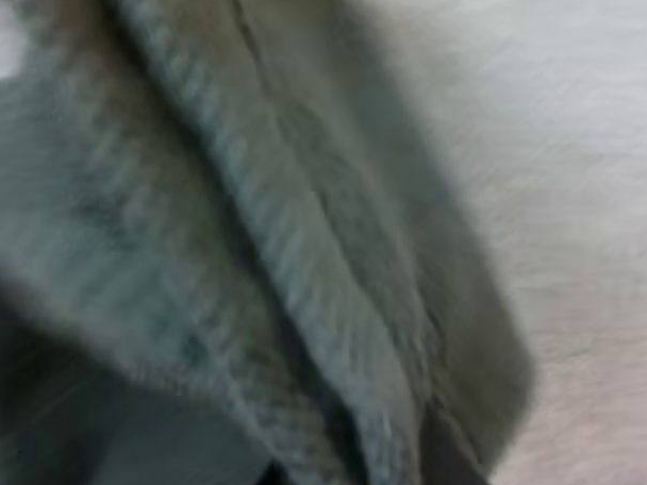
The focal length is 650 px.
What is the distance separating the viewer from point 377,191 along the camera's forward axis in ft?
0.46

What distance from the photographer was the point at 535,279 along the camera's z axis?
0.670 feet

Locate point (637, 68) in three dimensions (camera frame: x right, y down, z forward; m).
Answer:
(0.096, -0.053, 0.198)

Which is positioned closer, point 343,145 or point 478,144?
point 343,145

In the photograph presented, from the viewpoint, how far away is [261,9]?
0.14m

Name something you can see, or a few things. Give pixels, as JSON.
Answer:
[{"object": "held towel", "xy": [251, 254]}]

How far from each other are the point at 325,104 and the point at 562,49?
9.8 cm

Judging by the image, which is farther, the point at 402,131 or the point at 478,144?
the point at 478,144

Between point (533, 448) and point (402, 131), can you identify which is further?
point (533, 448)

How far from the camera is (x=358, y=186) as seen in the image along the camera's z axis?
138mm

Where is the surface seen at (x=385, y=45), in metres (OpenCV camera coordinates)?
(0.014, -0.045, 0.150)

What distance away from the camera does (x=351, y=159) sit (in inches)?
5.44

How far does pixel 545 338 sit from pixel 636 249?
0.134ft

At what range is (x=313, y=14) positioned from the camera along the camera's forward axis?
5.40 inches

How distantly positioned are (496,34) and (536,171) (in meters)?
0.04

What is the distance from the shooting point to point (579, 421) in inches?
8.29

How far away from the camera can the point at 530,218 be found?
0.665 feet
